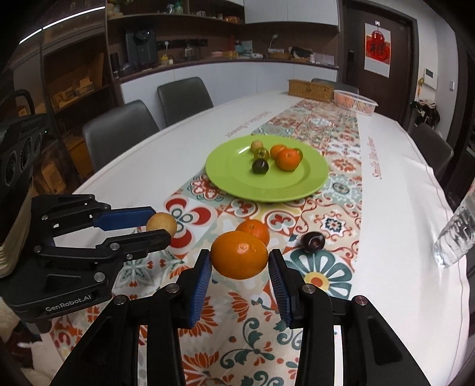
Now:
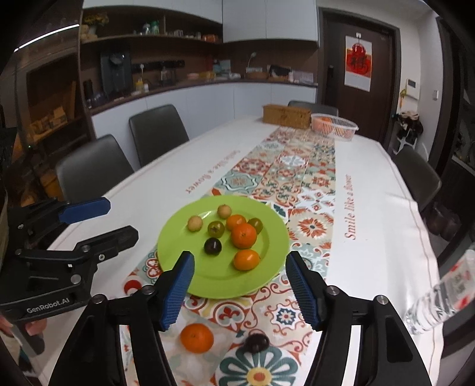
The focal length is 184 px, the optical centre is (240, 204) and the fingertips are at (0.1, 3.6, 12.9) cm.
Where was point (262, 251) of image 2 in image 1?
[304, 174]
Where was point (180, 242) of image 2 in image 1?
[228, 164]
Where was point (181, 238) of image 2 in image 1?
[228, 162]
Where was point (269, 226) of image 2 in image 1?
[308, 157]
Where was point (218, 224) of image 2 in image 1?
[264, 150]
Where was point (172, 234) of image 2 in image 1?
[218, 160]
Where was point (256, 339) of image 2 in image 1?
[312, 235]
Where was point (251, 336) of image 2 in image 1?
[307, 233]
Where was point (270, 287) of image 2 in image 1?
[315, 201]
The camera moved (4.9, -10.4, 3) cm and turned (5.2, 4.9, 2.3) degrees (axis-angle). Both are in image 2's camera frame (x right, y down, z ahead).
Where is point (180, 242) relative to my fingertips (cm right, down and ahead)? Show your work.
Same point in image 1: (228, 164)
Lens distortion: small
Without the rotation = (228, 164) rotated by (-5.2, -4.9, -2.3) degrees = (211, 182)
Shift in y = 182 - 242 = -60 px
Pixels from centre = 182 - 204 = -22 px
Depth = (focal length × move down - pixels from centre × move ahead) / shift = (184 × (-10.4) - (-22) × 3) / (-60) = (-1913.6 - (-66)) / (-60) = -1847.6 / (-60) = 30.8 cm
Right of the camera ≈ -10.5 cm
Down from the camera ≈ 6.6 cm
Offset = (right, down, depth) - fingertips = (-10.5, 6.6, 30.8) - (0.1, 3.6, 12.9) = (-10.6, 3.0, 17.9) cm
Would closing now pinch that exact spot? no
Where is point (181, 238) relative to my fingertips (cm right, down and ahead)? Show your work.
Same point in image 1: (228, 162)
Lens distortion: small
Without the rotation = (228, 162) rotated by (-5.2, -4.9, -2.3) degrees = (211, 180)
Shift in y = 180 - 238 = -58 px
Pixels from centre = 180 - 204 = -24 px
Depth = (focal length × move down - pixels from centre × move ahead) / shift = (184 × (-10.4) - (-24) × 3) / (-58) = (-1913.6 - (-72)) / (-58) = -1841.6 / (-58) = 31.8 cm
Right of the camera ≈ -10.7 cm
Down from the camera ≈ 6.1 cm
Offset = (right, down, depth) - fingertips = (-10.7, 6.1, 31.8) - (0.1, 3.6, 12.9) = (-10.8, 2.5, 18.9) cm
Would closing now pinch that exact spot? no
